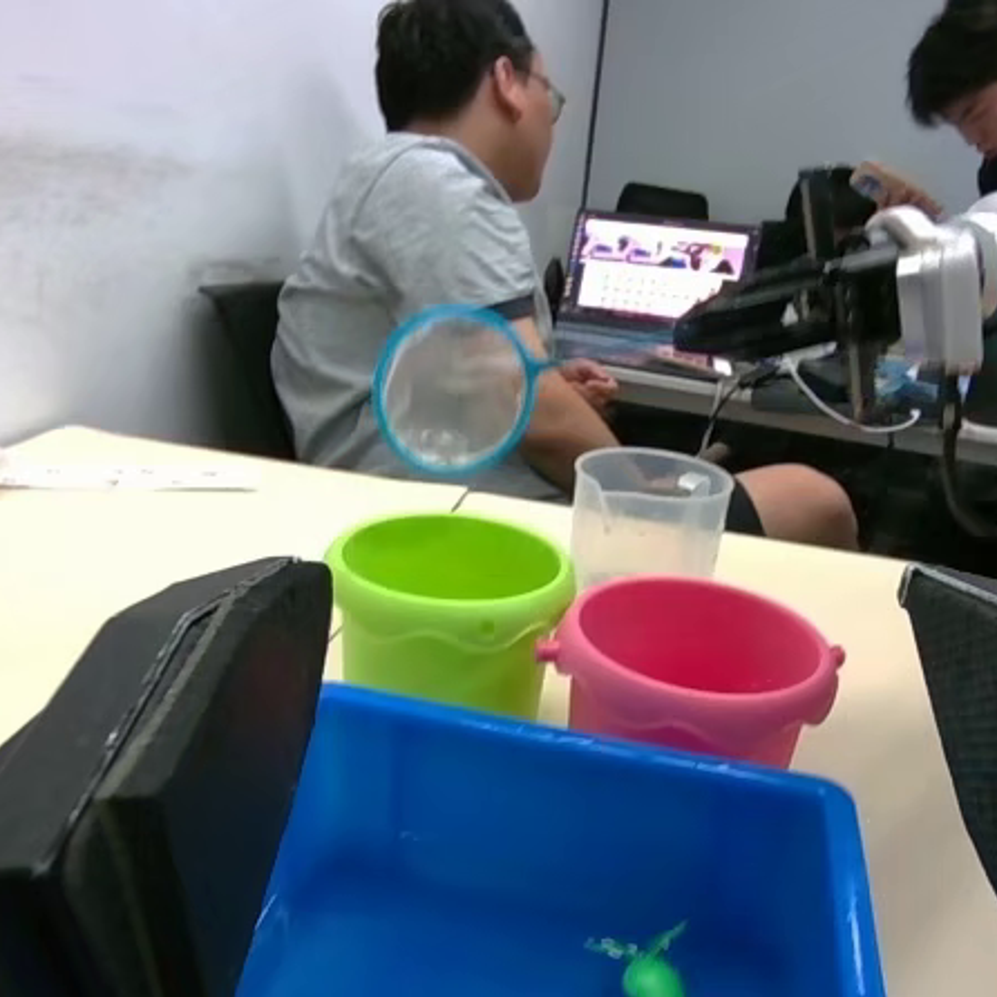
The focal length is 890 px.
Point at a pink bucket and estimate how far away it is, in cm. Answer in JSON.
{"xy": [694, 665], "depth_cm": 41.0}
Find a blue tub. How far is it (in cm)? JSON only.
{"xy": [459, 848], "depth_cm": 31.2}
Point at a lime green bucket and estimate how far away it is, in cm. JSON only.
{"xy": [463, 604], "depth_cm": 35.7}
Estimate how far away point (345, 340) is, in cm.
98.8
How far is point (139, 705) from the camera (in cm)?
6.2
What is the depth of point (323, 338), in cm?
98.9
